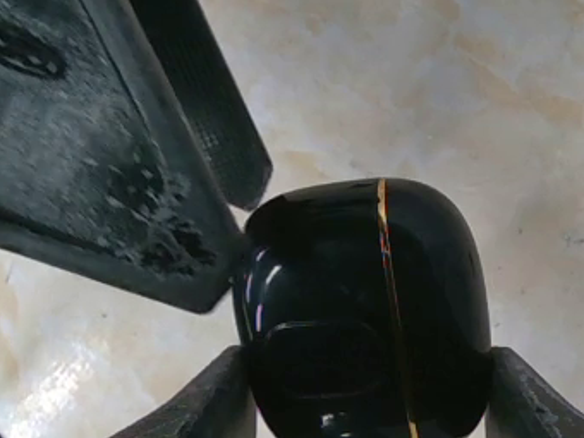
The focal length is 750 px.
Distance of the point at (x=440, y=62) from the lens?
That's 23.7 cm.
Could you figure out which of the point at (x=93, y=419) and the point at (x=377, y=426) is farther away?
My answer is the point at (x=93, y=419).
Figure out whether the point at (x=152, y=103) or the point at (x=430, y=334) is nearer the camera.
The nearer one is the point at (x=152, y=103).
From where this photo was taken, how far away is the point at (x=365, y=263)?
Looks like 12.1 cm.
Compute the depth of the point at (x=385, y=268) in camera coordinates.
The depth is 12.0 cm.
Tell me the distance between the point at (x=430, y=334) and the point at (x=152, y=103).
About 5.8 cm.
